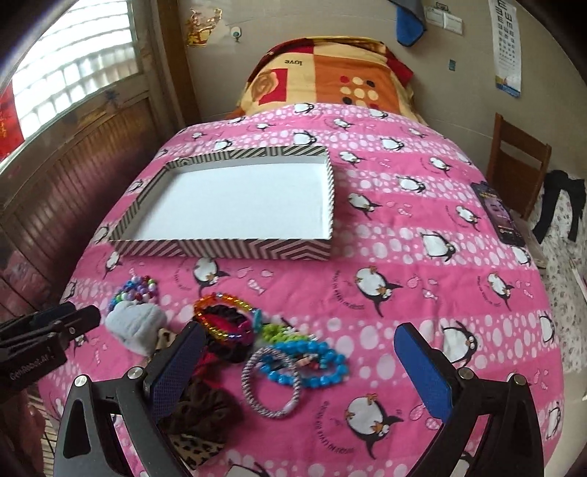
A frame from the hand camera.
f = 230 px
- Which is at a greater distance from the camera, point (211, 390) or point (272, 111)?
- point (272, 111)
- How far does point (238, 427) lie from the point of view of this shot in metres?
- about 0.152m
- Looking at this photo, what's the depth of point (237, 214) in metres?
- about 0.315m
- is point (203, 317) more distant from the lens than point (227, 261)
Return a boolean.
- false
